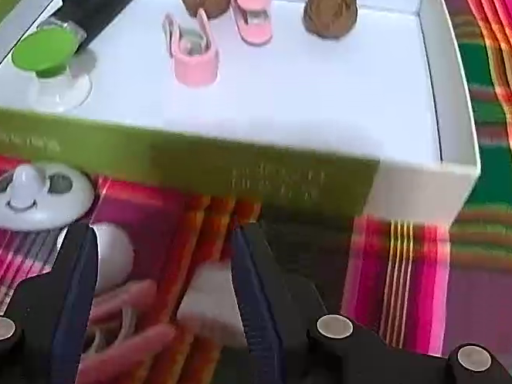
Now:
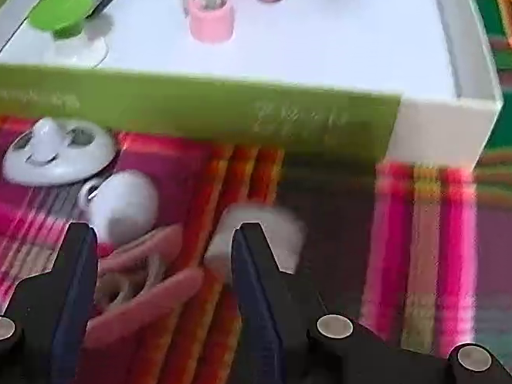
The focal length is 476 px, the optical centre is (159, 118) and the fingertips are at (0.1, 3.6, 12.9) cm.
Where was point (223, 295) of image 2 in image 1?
[194, 346]
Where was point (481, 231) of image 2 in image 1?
[454, 290]
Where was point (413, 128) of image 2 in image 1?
[391, 187]
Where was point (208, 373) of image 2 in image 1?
out of view
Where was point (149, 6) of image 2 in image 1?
[136, 41]
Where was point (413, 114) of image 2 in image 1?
[391, 175]
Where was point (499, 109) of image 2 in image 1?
[478, 171]
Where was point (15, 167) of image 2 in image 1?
out of view
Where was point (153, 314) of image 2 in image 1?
[124, 365]
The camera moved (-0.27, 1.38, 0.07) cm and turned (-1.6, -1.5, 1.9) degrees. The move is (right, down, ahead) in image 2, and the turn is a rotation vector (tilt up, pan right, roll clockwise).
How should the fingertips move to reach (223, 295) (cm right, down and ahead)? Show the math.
In image 1: (194, 346)
Lens distortion: too large to triangulate
Depth by eye: about 14.5 cm
Right of the camera: about 2.1 cm
Down from the camera: about 5.7 cm
Offset = (right, down, depth) - fingertips = (2.1, 5.7, 14.5) - (0.1, 3.6, 12.9) = (2.0, 2.1, 1.6) cm
Between the fingers? no
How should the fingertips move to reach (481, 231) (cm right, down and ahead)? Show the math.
In image 1: (454, 290)
Lens distortion: too large to triangulate
Depth by eye: about 13.6 cm
Right of the camera: about 11.3 cm
Down from the camera: about 4.0 cm
Offset = (right, down, depth) - fingertips = (11.3, 4.0, 13.6) - (0.1, 3.6, 12.9) = (11.2, 0.4, 0.7) cm
Between the fingers? no
